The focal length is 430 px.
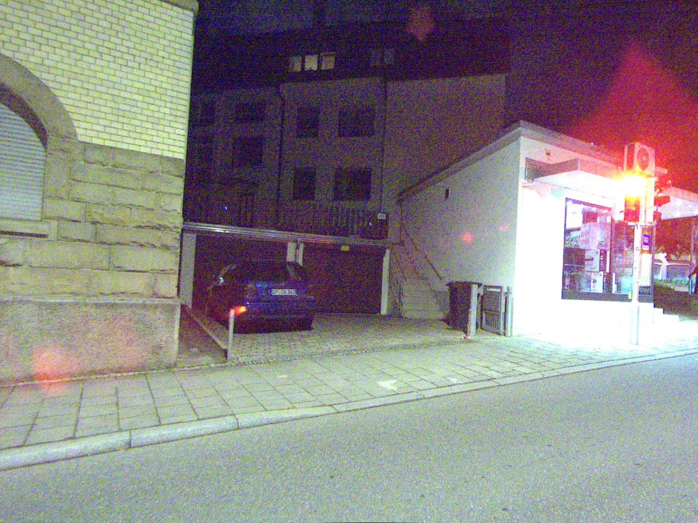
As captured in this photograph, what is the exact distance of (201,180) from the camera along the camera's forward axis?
2250cm

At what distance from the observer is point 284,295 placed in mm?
8229

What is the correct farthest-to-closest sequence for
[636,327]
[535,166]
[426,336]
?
[636,327], [535,166], [426,336]

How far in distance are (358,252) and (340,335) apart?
579 cm

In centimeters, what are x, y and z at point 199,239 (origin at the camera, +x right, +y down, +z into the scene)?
(-413, -60, 1221)

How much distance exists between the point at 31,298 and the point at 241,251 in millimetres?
7547

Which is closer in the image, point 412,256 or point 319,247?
point 319,247

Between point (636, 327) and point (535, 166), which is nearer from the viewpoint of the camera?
point (535, 166)

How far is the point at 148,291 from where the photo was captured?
5633mm

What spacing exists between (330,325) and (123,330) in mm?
4533

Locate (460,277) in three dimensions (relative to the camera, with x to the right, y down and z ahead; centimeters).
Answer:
(294, 40, 1104)

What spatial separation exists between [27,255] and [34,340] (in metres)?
0.93

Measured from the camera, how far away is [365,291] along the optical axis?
13586 mm

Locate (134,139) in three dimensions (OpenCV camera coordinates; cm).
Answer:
(-267, -147, 555)

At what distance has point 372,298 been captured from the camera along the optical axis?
44.9ft

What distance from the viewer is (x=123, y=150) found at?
5471 mm

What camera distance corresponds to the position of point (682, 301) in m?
16.8

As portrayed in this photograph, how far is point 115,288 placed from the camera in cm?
546

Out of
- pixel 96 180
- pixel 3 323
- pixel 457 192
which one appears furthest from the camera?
pixel 457 192

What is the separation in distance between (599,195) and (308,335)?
768cm

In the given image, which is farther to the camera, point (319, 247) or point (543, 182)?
point (319, 247)

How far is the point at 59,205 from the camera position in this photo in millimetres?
5183

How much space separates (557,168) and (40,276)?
836cm
